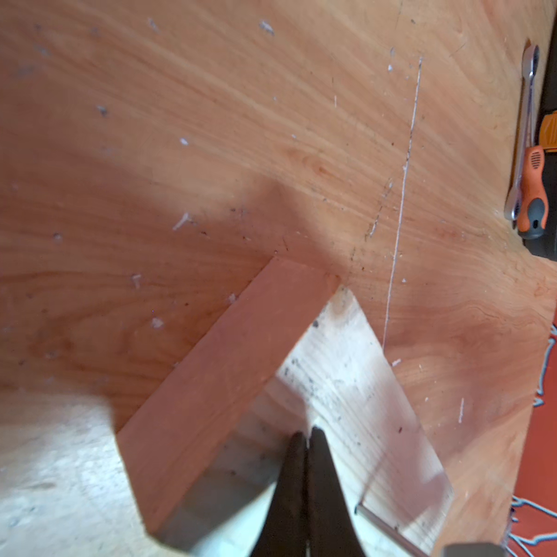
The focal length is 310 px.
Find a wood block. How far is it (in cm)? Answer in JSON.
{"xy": [286, 368], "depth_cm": 8.3}
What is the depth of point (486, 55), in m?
0.217
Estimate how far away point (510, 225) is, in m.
0.315
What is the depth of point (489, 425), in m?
0.392
